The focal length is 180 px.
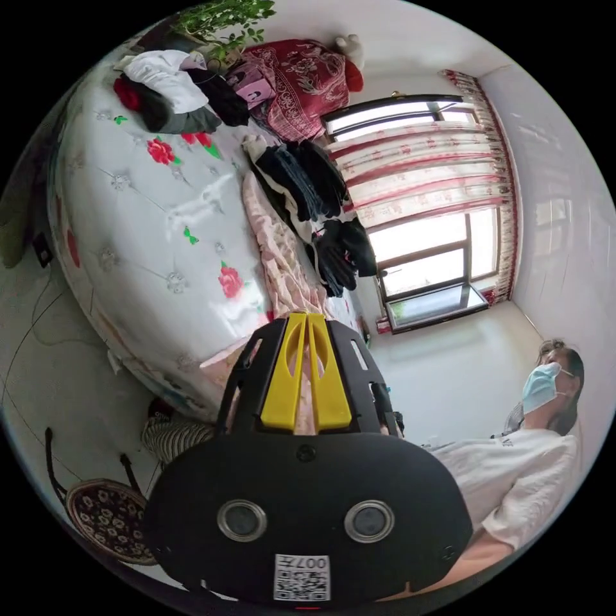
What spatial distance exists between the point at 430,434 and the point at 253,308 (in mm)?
2359

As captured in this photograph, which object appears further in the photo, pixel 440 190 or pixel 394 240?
pixel 394 240

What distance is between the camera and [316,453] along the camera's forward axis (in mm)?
46

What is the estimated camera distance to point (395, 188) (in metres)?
1.57

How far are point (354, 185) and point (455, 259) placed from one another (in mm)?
1961

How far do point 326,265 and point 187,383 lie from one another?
96.2 centimetres

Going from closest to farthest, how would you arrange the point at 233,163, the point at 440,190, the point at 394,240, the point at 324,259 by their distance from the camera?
the point at 233,163 → the point at 324,259 → the point at 440,190 → the point at 394,240

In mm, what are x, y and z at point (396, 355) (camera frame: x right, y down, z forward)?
(1322, 631, 2496)

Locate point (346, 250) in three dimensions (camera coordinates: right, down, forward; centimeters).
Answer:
(21.4, -35.9, 99.3)

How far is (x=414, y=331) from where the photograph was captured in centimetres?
263.3

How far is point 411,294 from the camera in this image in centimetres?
267.6

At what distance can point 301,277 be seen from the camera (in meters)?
0.82

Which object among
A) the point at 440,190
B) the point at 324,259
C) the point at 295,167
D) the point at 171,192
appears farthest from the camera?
the point at 440,190

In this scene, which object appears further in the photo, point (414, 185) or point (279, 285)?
point (414, 185)

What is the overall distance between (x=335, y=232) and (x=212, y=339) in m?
0.92

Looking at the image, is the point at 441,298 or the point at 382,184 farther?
the point at 441,298

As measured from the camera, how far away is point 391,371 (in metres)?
2.36

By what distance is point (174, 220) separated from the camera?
0.25m

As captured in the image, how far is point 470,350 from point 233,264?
9.748ft

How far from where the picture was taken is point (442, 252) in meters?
2.18

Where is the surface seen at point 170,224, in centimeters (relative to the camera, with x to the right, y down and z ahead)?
(-24.4, -15.6, 23.9)

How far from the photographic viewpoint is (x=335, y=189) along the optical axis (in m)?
0.70

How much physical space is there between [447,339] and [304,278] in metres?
2.58
